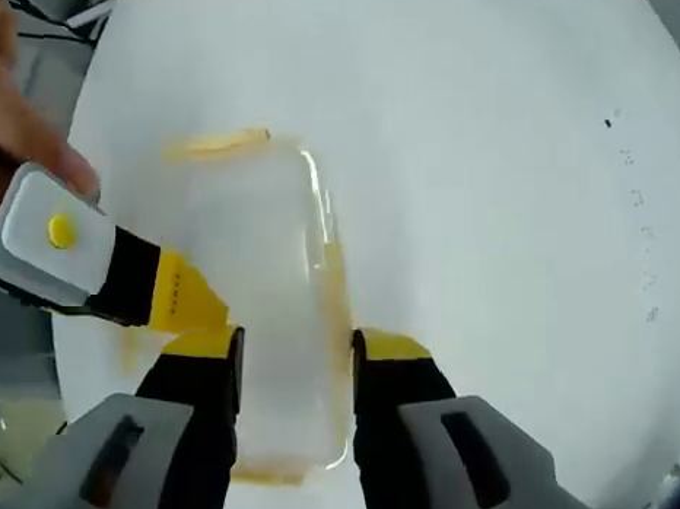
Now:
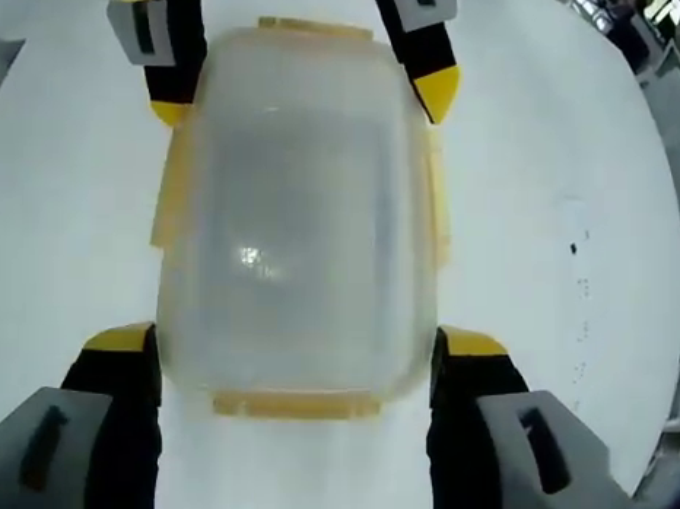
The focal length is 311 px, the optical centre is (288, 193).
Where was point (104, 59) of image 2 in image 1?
[186, 42]
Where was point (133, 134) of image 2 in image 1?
[234, 85]
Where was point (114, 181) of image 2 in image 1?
[227, 121]
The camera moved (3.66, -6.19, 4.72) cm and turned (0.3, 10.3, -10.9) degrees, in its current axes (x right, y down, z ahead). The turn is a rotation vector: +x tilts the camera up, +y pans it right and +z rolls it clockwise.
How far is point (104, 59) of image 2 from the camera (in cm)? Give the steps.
Match in image 1: (186, 42)
Lens distortion: too large to triangulate
Estimated depth ~ 21.9 cm
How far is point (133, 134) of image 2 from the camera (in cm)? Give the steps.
Match in image 1: (234, 85)
Lens distortion: too large to triangulate
Estimated depth ~ 19.6 cm
